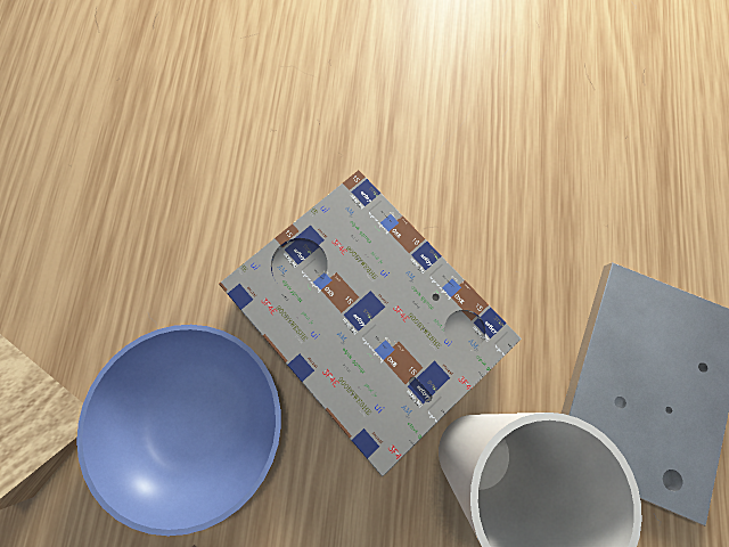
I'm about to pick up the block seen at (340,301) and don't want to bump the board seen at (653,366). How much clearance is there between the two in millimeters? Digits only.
52
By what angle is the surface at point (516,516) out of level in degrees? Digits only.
85
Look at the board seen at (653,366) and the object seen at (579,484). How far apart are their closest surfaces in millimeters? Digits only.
22
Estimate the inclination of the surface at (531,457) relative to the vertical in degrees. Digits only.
5
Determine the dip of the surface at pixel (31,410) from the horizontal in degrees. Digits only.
38
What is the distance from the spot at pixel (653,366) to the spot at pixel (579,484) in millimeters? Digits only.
125
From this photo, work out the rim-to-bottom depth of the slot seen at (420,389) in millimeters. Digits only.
3
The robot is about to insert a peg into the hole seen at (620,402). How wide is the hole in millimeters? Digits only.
8
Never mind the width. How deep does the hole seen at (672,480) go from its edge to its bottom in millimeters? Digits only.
9
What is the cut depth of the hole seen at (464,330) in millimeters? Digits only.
3
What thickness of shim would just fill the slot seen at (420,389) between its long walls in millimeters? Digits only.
5
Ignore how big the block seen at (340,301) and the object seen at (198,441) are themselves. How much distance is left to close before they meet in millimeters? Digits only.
10
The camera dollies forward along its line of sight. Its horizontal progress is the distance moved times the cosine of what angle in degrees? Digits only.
77
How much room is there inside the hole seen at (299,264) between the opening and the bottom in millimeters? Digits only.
4
